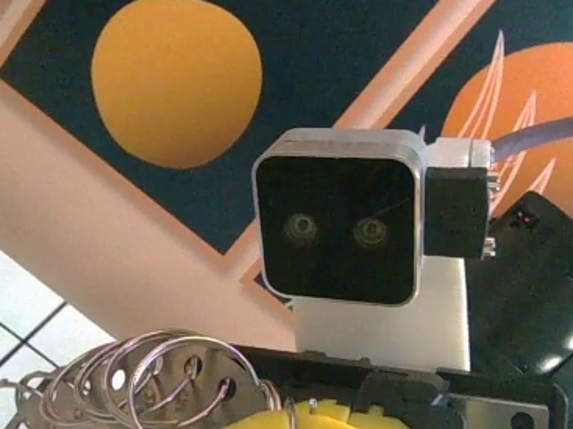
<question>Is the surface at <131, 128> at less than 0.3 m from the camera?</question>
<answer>no</answer>
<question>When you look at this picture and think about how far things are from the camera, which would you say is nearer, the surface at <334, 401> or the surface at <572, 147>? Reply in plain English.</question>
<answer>The surface at <334, 401> is closest.</answer>
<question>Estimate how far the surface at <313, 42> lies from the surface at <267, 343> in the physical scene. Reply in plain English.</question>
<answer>It comes to 0.333 m.</answer>
